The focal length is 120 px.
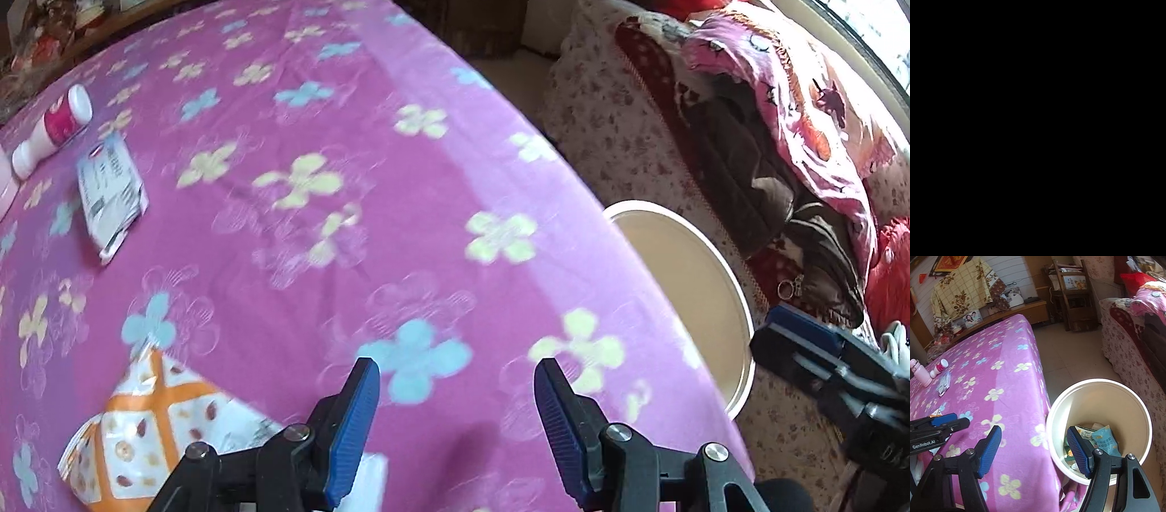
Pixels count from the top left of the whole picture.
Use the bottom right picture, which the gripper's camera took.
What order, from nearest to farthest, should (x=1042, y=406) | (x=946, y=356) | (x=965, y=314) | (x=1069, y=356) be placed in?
1. (x=1042, y=406)
2. (x=946, y=356)
3. (x=1069, y=356)
4. (x=965, y=314)

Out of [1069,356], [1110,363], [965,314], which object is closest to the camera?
[1110,363]

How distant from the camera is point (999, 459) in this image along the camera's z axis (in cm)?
14.5

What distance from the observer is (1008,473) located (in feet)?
0.421

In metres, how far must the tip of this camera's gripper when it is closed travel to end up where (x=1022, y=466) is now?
0.064

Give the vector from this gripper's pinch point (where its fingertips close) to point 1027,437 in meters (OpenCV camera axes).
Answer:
(-0.011, 0.029, 0.037)

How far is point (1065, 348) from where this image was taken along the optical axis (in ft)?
3.547

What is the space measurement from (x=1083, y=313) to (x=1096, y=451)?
140.1 centimetres

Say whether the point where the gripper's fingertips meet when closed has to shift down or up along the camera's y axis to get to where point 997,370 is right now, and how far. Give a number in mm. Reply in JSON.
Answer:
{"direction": "up", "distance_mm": 85}

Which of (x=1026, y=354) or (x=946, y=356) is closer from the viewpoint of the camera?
(x=1026, y=354)

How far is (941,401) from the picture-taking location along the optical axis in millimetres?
284

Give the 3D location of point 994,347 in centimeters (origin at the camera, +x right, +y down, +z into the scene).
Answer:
(-15.9, -13.6, 41.0)

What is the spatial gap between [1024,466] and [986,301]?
1.572 metres

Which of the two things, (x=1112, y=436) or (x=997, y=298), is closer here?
(x=1112, y=436)

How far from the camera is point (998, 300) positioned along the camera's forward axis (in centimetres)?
116.3

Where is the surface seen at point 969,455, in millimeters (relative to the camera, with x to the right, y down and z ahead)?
(-47, 48, 62)

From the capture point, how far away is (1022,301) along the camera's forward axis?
1.349 meters

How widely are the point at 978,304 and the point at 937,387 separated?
140.9cm

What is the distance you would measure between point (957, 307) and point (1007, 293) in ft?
2.274

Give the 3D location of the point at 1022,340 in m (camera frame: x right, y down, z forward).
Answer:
(-0.051, -0.148, 0.389)

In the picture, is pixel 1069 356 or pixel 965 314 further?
pixel 965 314

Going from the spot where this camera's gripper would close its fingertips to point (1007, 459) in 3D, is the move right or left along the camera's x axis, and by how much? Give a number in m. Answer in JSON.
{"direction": "left", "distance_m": 0.039}

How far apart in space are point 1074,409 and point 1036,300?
1.512m

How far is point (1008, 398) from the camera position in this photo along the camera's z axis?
0.223 meters

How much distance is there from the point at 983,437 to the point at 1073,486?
21.7cm

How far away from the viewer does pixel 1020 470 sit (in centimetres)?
12.9

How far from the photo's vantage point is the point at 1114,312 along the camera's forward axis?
44.4cm
